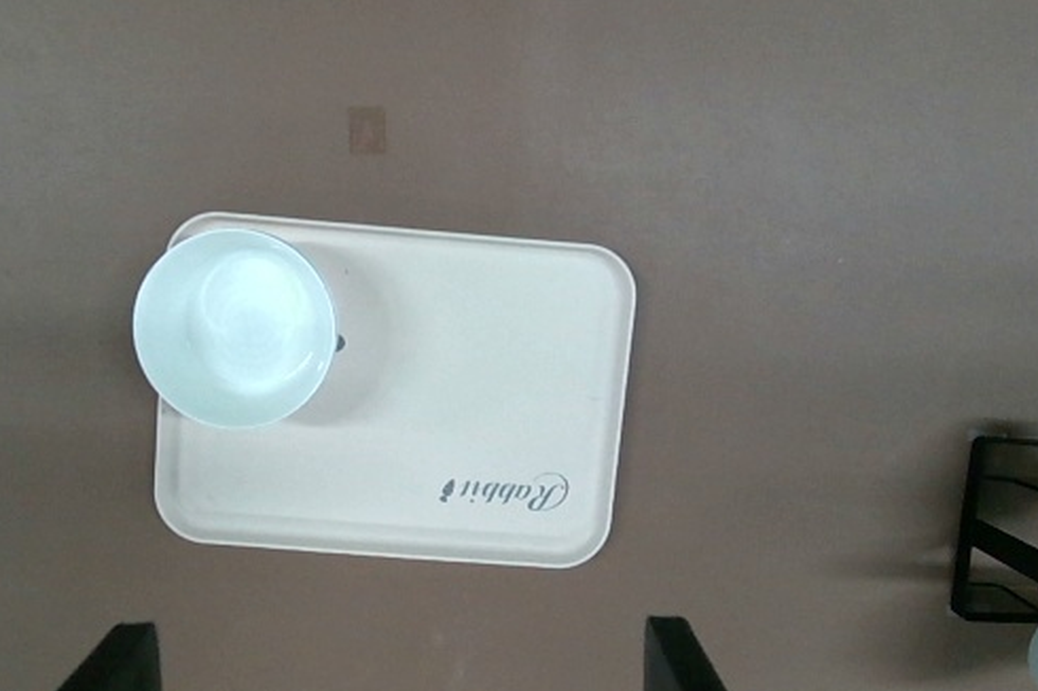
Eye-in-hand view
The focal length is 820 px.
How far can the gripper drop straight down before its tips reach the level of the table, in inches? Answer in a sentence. The drop is 15.4 inches.
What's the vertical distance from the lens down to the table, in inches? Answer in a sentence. It's 21.6 inches up.
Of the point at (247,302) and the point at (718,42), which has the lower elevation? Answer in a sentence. The point at (718,42) is lower.
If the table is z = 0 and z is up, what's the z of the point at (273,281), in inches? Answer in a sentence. It's 1.0 inches up.
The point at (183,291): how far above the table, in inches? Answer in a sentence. It's 1.4 inches up.
